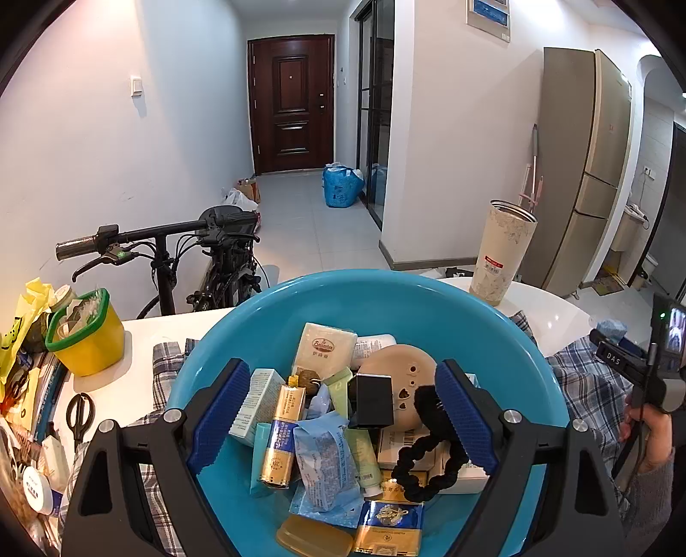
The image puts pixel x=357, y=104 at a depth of 7.8 ft.
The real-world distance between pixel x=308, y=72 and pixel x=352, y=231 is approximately 8.6 ft.
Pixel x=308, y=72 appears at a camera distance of 8.9 ft.
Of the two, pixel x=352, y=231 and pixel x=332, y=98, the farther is pixel x=332, y=98.
